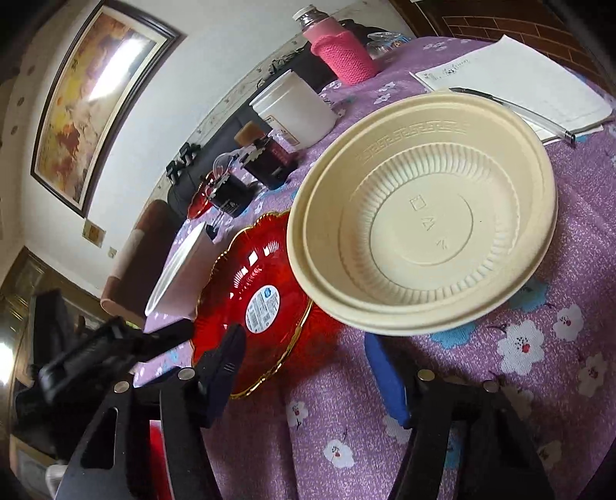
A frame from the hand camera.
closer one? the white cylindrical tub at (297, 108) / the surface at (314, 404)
The surface at (314, 404), I think.

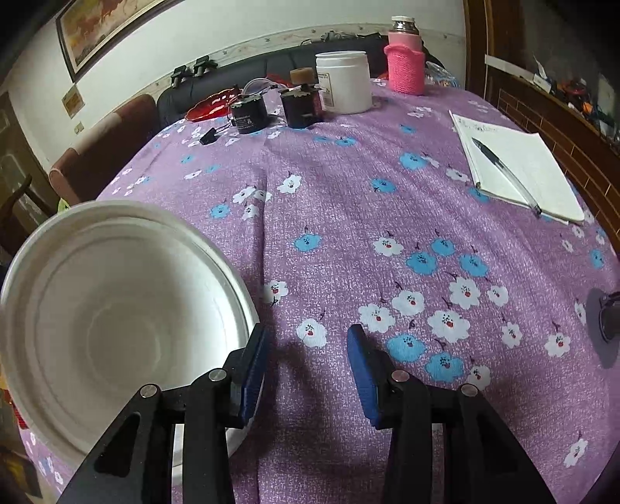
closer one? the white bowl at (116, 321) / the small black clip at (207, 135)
The white bowl, I think.

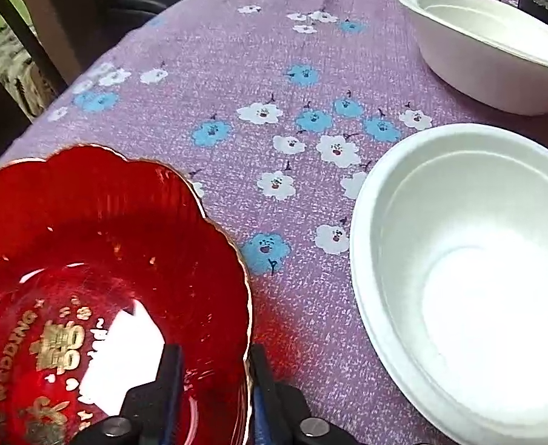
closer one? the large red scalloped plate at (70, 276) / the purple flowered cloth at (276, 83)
The large red scalloped plate, I think.

